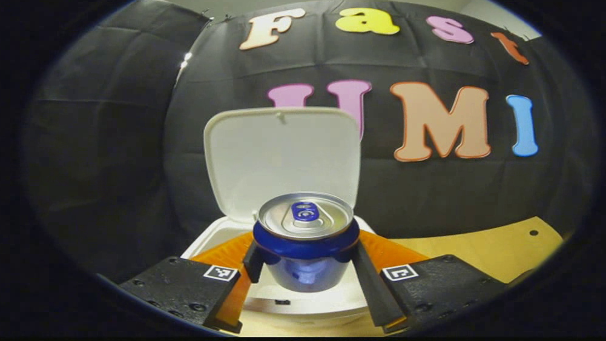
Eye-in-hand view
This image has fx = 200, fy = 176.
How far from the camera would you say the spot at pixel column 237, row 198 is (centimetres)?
The depth is 25.1 centimetres.
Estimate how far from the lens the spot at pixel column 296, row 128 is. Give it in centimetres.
Roughly 21.5 centimetres from the viewpoint.
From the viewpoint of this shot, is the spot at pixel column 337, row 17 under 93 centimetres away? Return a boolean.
True
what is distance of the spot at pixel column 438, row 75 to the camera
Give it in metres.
Around 0.406 metres.
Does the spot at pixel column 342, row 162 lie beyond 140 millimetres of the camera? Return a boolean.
True
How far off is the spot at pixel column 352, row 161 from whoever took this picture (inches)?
Estimated at 9.0 inches.
